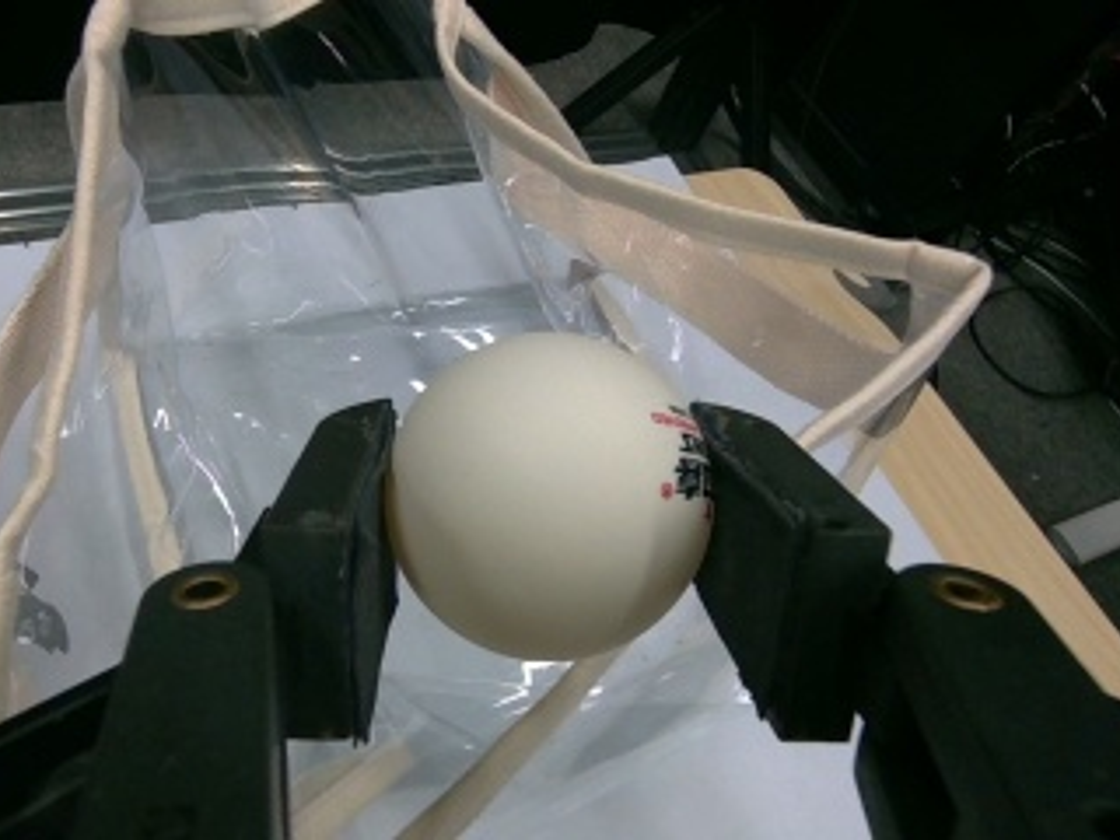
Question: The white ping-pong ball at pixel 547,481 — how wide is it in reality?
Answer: 1.5 in

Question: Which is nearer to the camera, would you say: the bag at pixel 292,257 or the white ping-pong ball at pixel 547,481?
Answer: the white ping-pong ball

